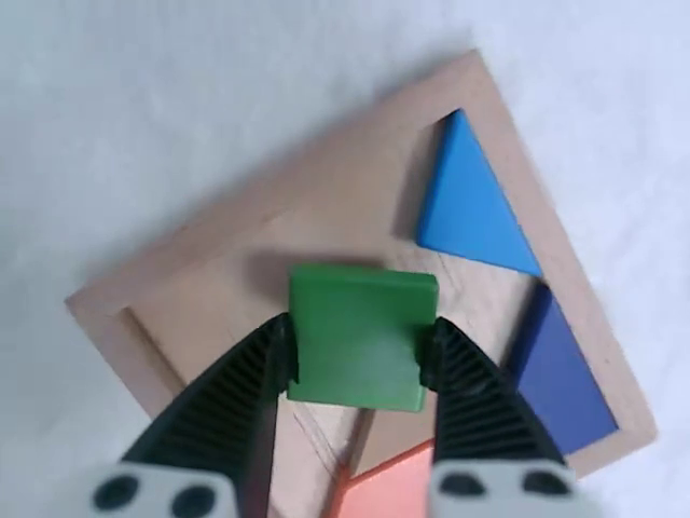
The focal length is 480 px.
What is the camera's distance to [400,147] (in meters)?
0.122

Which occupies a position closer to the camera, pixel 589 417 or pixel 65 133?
pixel 65 133

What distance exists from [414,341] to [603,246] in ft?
0.200

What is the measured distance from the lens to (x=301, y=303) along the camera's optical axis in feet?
0.389

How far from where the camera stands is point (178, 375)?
0.136 m

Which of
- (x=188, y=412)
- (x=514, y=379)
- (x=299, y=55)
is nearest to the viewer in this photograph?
(x=188, y=412)

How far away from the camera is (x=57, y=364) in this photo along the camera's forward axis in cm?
13.4

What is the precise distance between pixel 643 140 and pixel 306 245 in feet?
0.303

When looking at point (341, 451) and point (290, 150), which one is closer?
point (290, 150)

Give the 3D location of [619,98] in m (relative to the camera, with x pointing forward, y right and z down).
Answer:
(0.125, 0.067, -0.041)

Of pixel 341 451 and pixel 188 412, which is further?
pixel 341 451

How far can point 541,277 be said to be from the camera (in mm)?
130

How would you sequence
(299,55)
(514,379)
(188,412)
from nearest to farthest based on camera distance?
(188,412) → (299,55) → (514,379)

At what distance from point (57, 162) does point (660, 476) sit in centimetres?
20.0

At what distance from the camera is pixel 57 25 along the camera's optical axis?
112 mm

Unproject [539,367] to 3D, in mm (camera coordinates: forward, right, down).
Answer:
(136, 51, 30)

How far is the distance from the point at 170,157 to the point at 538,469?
0.104 m

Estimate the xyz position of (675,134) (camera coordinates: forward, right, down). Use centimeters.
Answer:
(12.8, 8.4, -3.3)

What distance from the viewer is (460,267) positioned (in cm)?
13.2

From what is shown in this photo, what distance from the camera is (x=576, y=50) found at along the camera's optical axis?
0.397ft

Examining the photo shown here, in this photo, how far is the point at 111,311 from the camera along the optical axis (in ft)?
0.418

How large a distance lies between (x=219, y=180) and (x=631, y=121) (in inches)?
4.21
